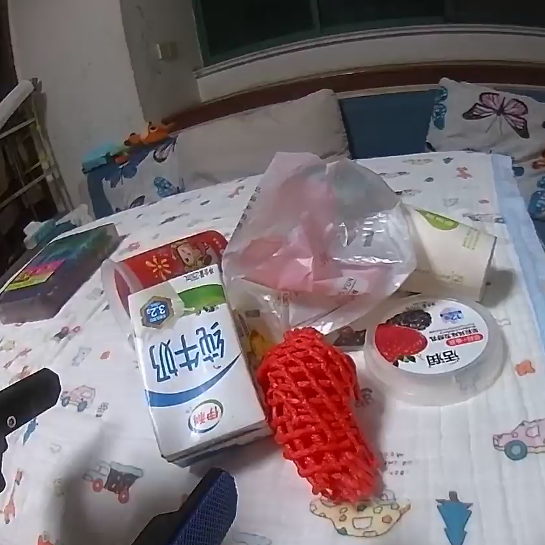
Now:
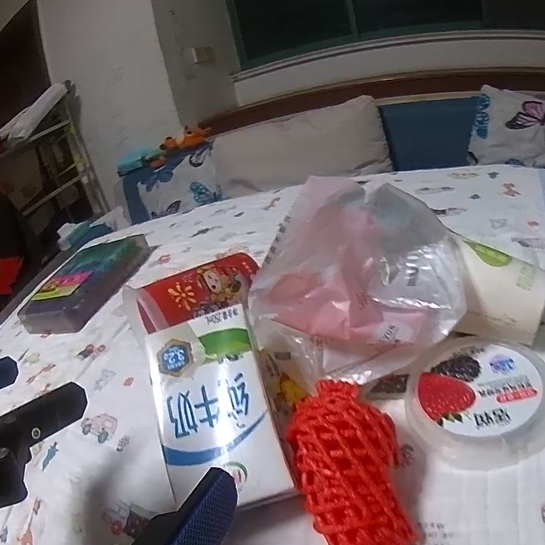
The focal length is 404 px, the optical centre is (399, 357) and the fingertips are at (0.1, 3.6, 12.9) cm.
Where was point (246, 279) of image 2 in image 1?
[216, 253]
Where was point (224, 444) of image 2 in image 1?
[202, 383]
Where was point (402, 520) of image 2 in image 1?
[364, 447]
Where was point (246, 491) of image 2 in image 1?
[222, 425]
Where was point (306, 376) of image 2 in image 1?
[274, 329]
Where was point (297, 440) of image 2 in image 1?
[268, 377]
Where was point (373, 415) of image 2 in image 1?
[335, 352]
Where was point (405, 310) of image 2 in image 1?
[362, 266]
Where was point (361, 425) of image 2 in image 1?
[325, 359]
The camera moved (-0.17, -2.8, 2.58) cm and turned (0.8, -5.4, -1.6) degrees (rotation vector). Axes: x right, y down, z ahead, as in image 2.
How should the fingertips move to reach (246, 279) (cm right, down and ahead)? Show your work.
In image 1: (216, 253)
Lens distortion: too large to triangulate
Depth by eye ≈ 32.5 cm
Right of the camera ≈ -13.1 cm
Down from the camera ≈ -6.7 cm
From the fingertips = (right, down, depth) - fingertips = (-13.1, -6.7, 32.5) - (0.1, 3.6, 12.9) = (-13.2, -10.3, 19.6) cm
If I closed now, would that point be between the fingertips? no
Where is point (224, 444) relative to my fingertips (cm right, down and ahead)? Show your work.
In image 1: (202, 383)
Lens distortion: too large to triangulate
Depth by eye ≈ 18.3 cm
Right of the camera ≈ -8.6 cm
Down from the camera ≈ 4.3 cm
From the fingertips = (right, down, depth) - fingertips = (-8.6, 4.3, 18.3) - (0.1, 3.6, 12.9) = (-8.7, 0.7, 5.4) cm
If I closed now, would that point be between the fingertips? no
